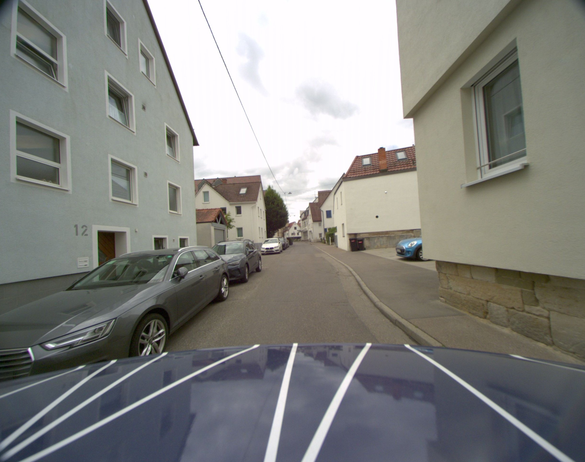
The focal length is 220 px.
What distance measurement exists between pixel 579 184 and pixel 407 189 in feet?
50.1

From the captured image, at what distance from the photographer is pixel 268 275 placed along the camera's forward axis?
9567 mm

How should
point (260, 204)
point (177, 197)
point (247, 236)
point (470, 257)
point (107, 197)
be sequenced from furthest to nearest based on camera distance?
point (260, 204)
point (247, 236)
point (177, 197)
point (107, 197)
point (470, 257)

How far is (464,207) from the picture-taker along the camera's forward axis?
3210mm

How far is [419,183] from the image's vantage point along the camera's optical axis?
4300mm

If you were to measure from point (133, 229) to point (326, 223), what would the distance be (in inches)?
1244

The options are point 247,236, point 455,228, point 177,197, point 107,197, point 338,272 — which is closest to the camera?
point 455,228

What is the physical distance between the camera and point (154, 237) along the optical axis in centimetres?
911

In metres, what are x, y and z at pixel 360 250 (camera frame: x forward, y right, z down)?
(16.12, 5.06, 1.48)

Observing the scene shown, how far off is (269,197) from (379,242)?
25.1 m

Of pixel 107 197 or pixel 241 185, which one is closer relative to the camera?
pixel 107 197

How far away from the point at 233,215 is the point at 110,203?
18.2 m

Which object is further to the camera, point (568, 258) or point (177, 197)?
point (177, 197)

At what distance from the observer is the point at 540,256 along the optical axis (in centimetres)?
222

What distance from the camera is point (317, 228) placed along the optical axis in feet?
166

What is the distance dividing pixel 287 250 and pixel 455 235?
23334 millimetres

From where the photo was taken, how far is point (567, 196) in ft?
6.49

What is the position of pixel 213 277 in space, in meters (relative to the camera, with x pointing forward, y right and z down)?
(4.88, -1.78, 1.05)

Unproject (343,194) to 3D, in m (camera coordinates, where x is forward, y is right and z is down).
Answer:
(17.85, 4.19, -2.97)

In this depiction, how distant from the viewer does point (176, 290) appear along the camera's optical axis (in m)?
3.48

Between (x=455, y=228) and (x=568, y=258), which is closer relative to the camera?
(x=568, y=258)

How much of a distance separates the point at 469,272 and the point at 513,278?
0.65 meters

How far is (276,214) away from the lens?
3683cm
